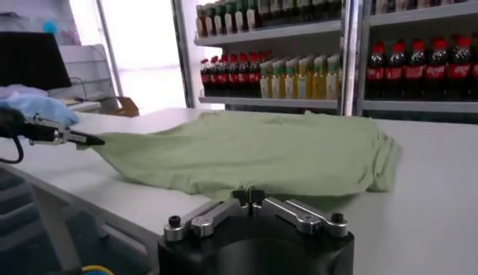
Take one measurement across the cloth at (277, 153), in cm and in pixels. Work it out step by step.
Actual size ≈ 57.7 cm
Opposite edges: (105, 159), (398, 150)
Size in the image = √((398 - 105)² + (159 - 150)²) = 293 px
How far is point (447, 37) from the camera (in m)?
1.14
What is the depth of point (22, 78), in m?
1.40
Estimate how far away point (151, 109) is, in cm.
294.6
